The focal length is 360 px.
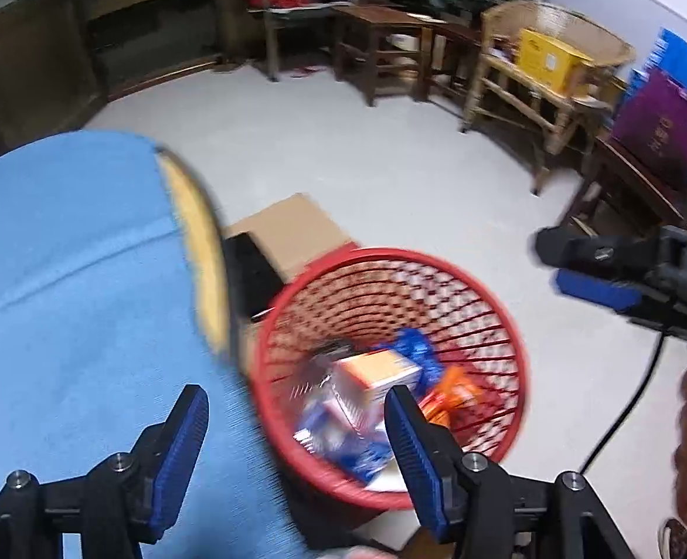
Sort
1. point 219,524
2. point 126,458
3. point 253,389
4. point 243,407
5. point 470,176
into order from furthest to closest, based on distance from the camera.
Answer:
point 470,176, point 253,389, point 243,407, point 219,524, point 126,458

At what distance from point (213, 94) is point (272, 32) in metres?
0.53

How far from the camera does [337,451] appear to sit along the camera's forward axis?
0.30 metres

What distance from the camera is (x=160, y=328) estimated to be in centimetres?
24.2

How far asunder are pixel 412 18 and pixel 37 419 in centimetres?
212.7

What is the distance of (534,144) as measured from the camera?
1.59 metres

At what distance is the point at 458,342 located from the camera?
1.269ft

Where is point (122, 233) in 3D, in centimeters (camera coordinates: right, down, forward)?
(-21.2, -4.8, 30.1)

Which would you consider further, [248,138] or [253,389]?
[248,138]

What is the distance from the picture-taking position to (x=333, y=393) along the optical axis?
0.33 m

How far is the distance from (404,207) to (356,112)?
0.76 m

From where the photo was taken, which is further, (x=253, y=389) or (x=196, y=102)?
(x=196, y=102)

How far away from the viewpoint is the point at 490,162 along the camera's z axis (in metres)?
1.53

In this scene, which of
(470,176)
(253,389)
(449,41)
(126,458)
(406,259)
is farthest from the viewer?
(449,41)

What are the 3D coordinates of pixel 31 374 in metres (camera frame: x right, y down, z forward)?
(-0.251, 0.075, 0.204)

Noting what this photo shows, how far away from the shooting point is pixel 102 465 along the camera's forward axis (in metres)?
0.06

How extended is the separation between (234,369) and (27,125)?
2.11m

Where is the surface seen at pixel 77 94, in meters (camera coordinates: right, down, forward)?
(-1.637, -1.236, 1.608)

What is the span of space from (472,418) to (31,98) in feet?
7.58

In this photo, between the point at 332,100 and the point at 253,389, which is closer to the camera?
the point at 253,389

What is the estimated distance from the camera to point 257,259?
0.52 m

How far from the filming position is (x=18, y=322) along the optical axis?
0.755ft

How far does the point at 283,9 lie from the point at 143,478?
2.22 meters
